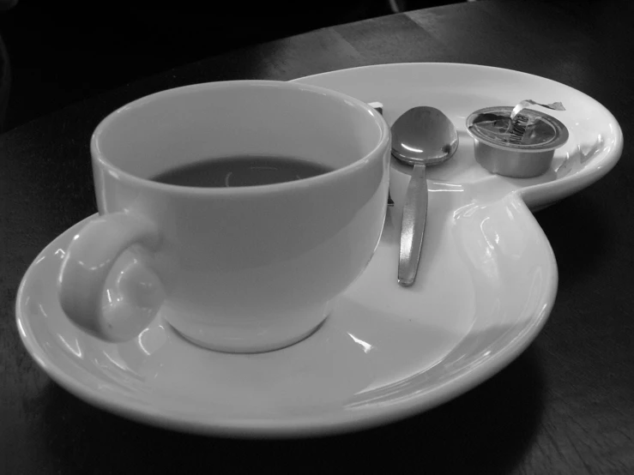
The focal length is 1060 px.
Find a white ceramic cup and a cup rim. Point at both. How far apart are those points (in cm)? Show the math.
White ceramic cup: pixel (228, 230), depth: about 28.3 cm
Cup rim: pixel (252, 188), depth: about 27.9 cm
Offset in the image plane: about 1.3 cm
Depth offset = 28.3 - 27.9 = 0.4 cm
Total distance = sqrt(offset in the image plane^2 + depth offset^2) = sqrt(1.3^2 + 0.4^2) = 1.4 cm
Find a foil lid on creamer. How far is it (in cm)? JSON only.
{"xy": [517, 128], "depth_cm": 43.5}
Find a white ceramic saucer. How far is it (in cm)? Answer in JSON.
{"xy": [377, 313], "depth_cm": 33.0}
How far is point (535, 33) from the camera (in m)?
0.576
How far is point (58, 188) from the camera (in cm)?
41.0
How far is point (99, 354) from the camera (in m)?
0.309
